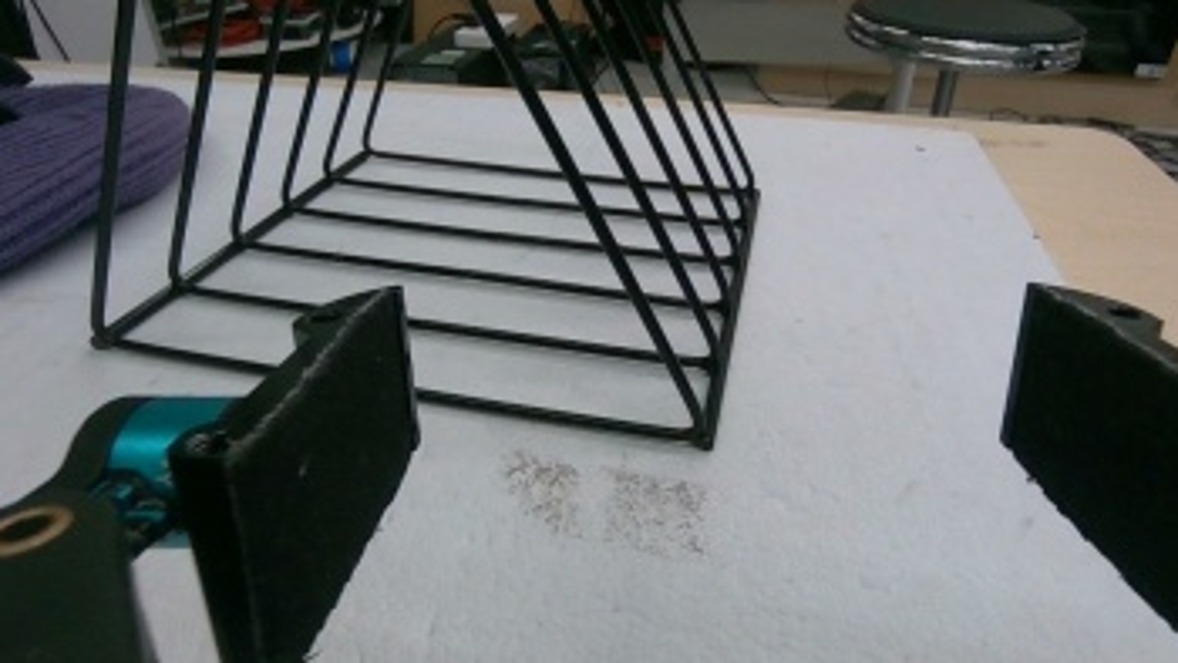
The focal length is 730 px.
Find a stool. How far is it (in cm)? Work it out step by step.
Position in the image: (950, 31)
Edge pixels: (886, 53), (1078, 53)
Size in the image = 1078 - 886 = 192 px
Physical size ≈ 23.5 cm
Distance from the camera = focal length × physical size / size in the image = 730 × 23.5 / 192 = 89.3 cm
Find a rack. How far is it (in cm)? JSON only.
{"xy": [560, 243], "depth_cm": 28.6}
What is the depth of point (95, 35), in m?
1.898
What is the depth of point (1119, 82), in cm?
220.3
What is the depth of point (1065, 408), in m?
0.093
